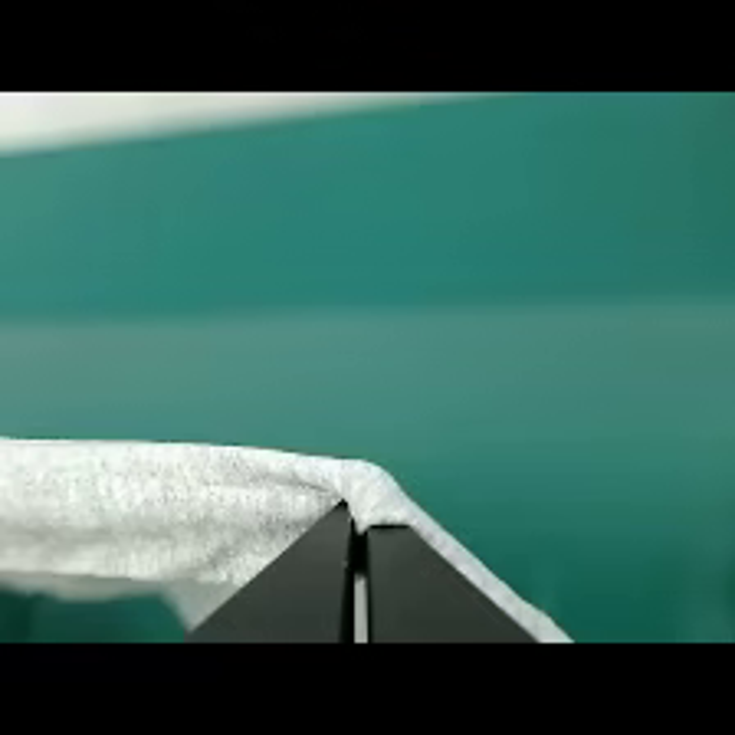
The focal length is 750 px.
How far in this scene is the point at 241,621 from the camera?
0.358 ft

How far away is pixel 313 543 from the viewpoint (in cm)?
14.2

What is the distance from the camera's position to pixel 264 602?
11.6 centimetres

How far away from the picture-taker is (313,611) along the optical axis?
0.113 meters

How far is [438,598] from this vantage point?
4.51 inches

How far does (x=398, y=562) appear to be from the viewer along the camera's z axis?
0.426 feet
